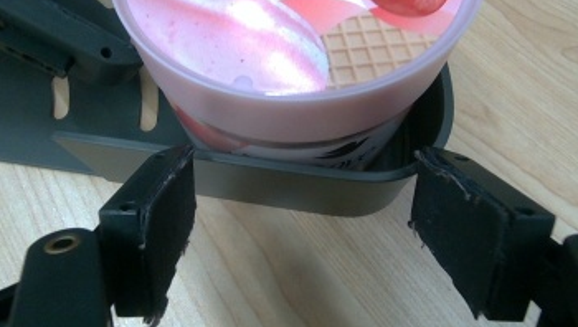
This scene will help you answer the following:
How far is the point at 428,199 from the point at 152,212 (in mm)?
65

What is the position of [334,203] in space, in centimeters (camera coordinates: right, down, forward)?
(1.5, 1.4, 12.5)

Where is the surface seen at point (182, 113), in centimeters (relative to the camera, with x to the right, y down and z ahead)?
(-2.7, -1.3, 8.8)

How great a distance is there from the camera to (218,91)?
0.066m

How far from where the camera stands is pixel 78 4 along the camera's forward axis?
176mm

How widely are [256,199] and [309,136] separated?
0.208 ft

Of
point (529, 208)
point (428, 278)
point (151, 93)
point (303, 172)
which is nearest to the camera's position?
point (529, 208)

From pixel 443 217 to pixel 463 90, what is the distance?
0.097 meters

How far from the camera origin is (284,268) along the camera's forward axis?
13.2cm

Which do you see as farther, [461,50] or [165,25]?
[461,50]

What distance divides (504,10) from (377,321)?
6.26 inches

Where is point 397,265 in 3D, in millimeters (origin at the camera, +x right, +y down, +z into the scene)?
(39, 37, 133)

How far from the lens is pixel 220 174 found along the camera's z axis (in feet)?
0.320

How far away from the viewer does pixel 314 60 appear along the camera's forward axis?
6.7 centimetres

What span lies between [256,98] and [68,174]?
0.384 ft

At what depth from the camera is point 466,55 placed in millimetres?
169

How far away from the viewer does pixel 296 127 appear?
7.2cm

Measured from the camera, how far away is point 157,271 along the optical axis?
6.7 cm

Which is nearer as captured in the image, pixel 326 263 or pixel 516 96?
pixel 326 263

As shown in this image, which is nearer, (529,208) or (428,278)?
(529,208)

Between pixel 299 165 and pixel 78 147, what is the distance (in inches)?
2.44

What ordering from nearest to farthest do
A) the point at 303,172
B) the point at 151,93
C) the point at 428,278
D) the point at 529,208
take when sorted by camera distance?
the point at 529,208, the point at 303,172, the point at 428,278, the point at 151,93

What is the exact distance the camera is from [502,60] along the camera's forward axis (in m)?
0.168
